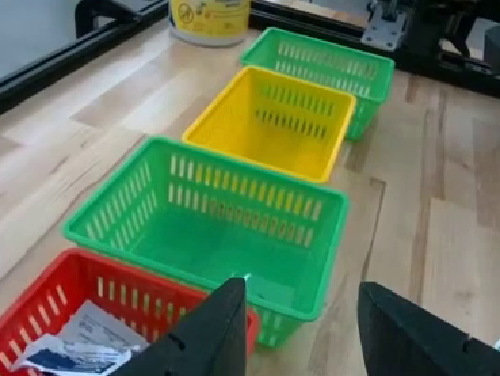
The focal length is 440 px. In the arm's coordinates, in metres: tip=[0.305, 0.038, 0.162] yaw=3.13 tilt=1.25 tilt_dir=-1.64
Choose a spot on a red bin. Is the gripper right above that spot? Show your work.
Red bin: at (80, 334)
Where the gripper would land: below the picture
Error right in the picture ~ -0.092 m
Error up in the picture ~ 0.074 m
Picture right, in the arm's axes = (cos(yaw), sin(yaw)) = (cos(3.13), sin(3.13)) = (-1.000, 0.012)
Picture up, in the arm's axes = (-sin(yaw), cos(yaw)) = (-0.012, -1.000)
Move = error right * picture right + error up * picture up = -0.092 * (-1.000, 0.012) + 0.074 * (-0.012, -1.000) = (0.091, -0.075) m
Target = tip + move = (0.305, 0.038) + (0.091, -0.075) = (0.396, -0.037) m
Distance to move = sqrt(0.091**2 + (-0.075)**2) = 0.118 m
Lined up (within 0.02 m)? 0.118 >= 0.02, so no
